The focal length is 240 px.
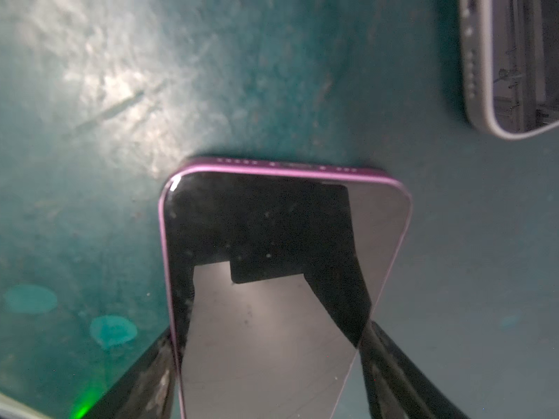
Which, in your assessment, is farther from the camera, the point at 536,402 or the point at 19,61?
the point at 536,402

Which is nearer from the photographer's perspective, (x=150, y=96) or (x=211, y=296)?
(x=150, y=96)

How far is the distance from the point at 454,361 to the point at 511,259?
0.06 m

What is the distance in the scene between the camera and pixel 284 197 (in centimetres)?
6.7

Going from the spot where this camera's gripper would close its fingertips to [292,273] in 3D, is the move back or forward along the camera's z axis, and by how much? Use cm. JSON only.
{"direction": "back", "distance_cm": 1.8}

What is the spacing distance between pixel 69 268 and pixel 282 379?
0.09m

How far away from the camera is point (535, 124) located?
0.07 metres

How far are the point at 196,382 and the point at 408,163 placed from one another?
0.11 meters

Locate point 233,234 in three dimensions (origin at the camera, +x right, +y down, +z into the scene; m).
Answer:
(-0.014, 0.007, 0.069)

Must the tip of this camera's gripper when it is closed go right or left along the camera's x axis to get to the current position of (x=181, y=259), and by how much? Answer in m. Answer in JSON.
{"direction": "left", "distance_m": 0.024}

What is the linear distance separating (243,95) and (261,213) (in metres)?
0.03

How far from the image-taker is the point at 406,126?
2.51 inches

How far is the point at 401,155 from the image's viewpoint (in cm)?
6.7

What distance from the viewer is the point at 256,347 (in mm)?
92

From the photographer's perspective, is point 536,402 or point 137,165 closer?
point 137,165

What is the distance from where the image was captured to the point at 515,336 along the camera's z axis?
4.51 inches

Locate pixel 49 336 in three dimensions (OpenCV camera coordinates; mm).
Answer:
(-88, 45, 85)

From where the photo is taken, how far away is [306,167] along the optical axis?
0.213 ft

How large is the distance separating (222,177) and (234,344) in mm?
62

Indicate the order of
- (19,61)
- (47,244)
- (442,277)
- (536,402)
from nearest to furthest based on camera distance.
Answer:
(19,61)
(47,244)
(442,277)
(536,402)

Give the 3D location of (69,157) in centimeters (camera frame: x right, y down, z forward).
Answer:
(-5.4, -1.3, 5.7)

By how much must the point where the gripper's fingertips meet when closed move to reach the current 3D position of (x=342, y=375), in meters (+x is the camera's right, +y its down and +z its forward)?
(0.034, 0.021, 0.013)

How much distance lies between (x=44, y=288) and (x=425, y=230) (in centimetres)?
12.8

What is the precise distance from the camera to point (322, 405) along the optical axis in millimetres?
122

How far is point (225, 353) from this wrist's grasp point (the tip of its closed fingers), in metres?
0.02

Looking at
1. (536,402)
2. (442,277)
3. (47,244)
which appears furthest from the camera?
(536,402)

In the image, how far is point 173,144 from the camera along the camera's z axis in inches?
2.30
